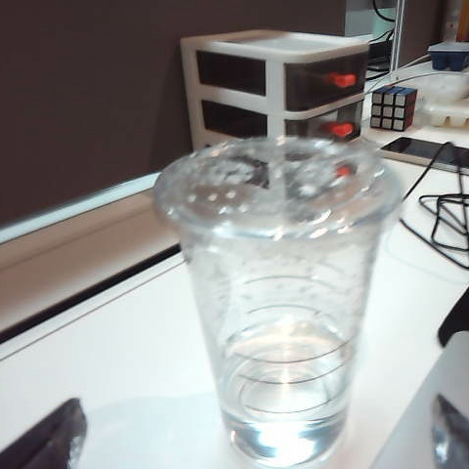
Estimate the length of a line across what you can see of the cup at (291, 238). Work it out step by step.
Real size ≈ 13.5 cm
Endpoints: (260, 139), (345, 410)
Size in the image = √((345 - 260)² + (410 - 139)²) = 284 px
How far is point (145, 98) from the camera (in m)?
0.462
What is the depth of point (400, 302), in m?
0.336
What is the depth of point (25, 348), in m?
0.290
